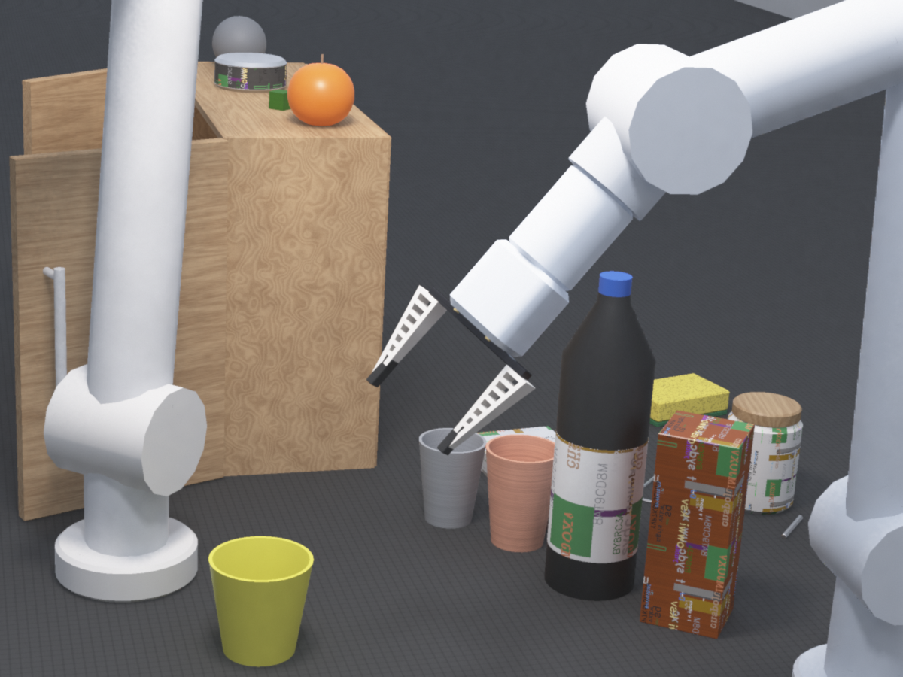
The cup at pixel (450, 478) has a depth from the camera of 1.74 metres.
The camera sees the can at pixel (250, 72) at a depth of 1.99 metres.
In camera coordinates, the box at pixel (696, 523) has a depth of 1.54 metres.
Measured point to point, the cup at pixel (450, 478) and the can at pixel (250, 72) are 0.57 metres apart.
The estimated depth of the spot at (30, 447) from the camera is 1.70 metres.
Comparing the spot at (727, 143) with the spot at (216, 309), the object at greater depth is the spot at (216, 309).
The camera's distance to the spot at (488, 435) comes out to 1.95 metres.
